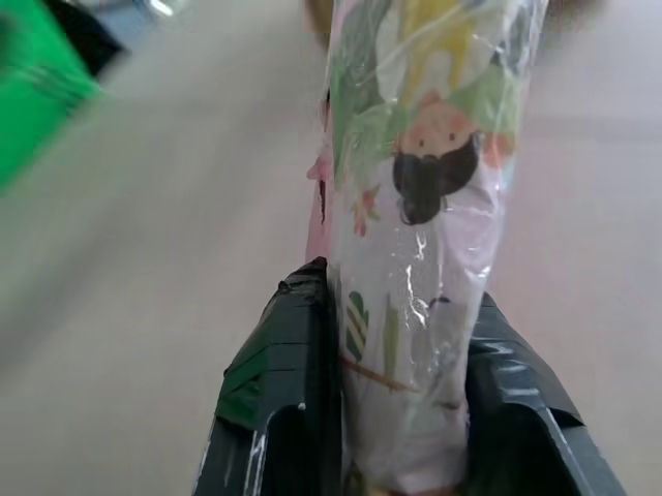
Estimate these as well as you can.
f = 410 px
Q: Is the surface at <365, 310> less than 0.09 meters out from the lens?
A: yes
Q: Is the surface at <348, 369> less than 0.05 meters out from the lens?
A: no
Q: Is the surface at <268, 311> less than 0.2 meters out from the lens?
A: yes
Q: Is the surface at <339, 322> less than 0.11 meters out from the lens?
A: yes
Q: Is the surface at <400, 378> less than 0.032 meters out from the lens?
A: no
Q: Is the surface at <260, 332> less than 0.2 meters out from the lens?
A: yes
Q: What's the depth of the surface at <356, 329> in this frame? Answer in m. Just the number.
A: 0.061
